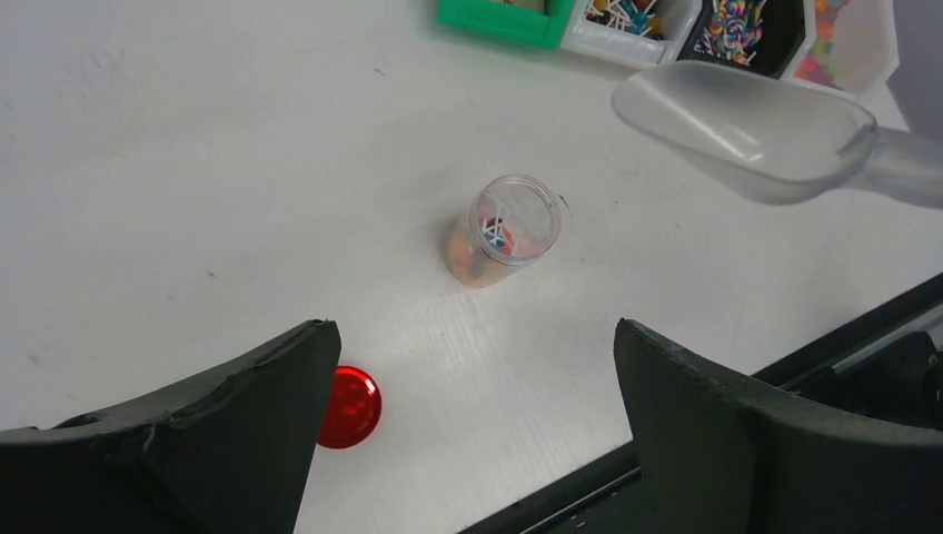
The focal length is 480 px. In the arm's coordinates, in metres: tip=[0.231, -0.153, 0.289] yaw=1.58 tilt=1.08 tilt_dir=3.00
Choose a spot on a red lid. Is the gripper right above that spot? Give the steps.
Red lid: pixel (351, 416)
Going straight down, the gripper lands at: (392, 348)
Error right in the picture ≈ -0.032 m
Error up in the picture ≈ -0.055 m
Picture right, in the arm's axes = (cos(yaw), sin(yaw)) = (cos(1.58), sin(1.58)) = (-0.009, 1.000)
Picture up, in the arm's axes = (-sin(yaw), cos(yaw)) = (-1.000, -0.009)
Move = error right * picture right + error up * picture up = -0.032 * (-0.009, 1.000) + (-0.055) * (-1.000, -0.009) = (0.055, -0.032) m
Goal = tip + move = (0.231, -0.153) + (0.055, -0.032) = (0.286, -0.185) m
Distance to move = sqrt(0.055^2 + (-0.032)^2) = 0.064 m
Lined up (within 0.02 m)? 0.064 >= 0.02, so no
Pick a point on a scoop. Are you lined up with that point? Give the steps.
Scoop: pixel (787, 141)
Going straight down, the gripper lands at: (392, 348)
Error right in the picture ≈ 0.143 m
Error up in the picture ≈ 0.086 m
Picture right, in the arm's axes = (cos(yaw), sin(yaw)) = (cos(1.58), sin(1.58)) = (-0.009, 1.000)
Picture up, in the arm's axes = (-sin(yaw), cos(yaw)) = (-1.000, -0.009)
Move = error right * picture right + error up * picture up = 0.143 * (-0.009, 1.000) + 0.086 * (-1.000, -0.009) = (-0.087, 0.142) m
Goal = tip + move = (0.231, -0.153) + (-0.087, 0.142) = (0.144, -0.011) m
Distance to move = sqrt((-0.087)^2 + 0.142^2) = 0.167 m
Lined up (within 0.02 m)? 0.167 >= 0.02, so no
